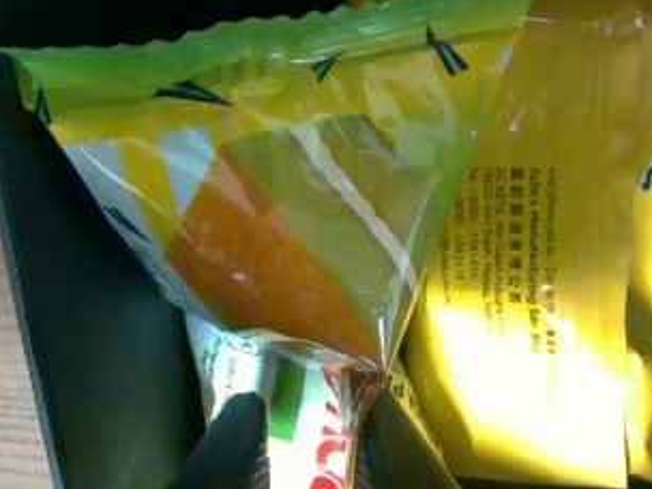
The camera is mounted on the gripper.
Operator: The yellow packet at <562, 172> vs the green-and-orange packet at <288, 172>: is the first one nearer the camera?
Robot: no
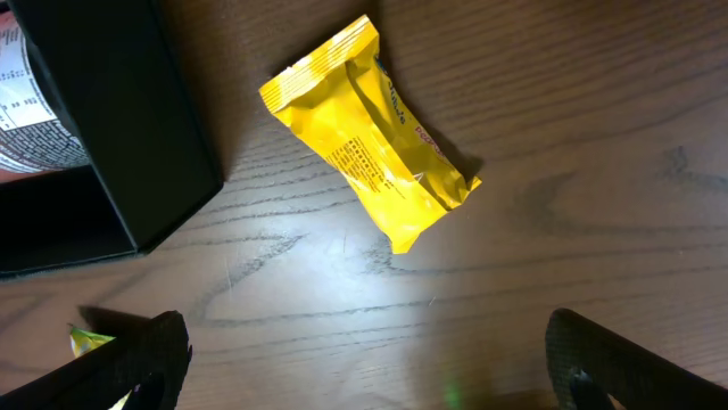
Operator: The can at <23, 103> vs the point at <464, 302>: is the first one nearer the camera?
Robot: yes
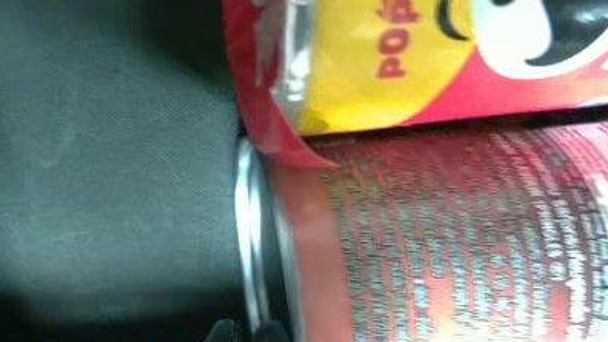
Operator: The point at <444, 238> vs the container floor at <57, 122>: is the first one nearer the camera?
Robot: yes
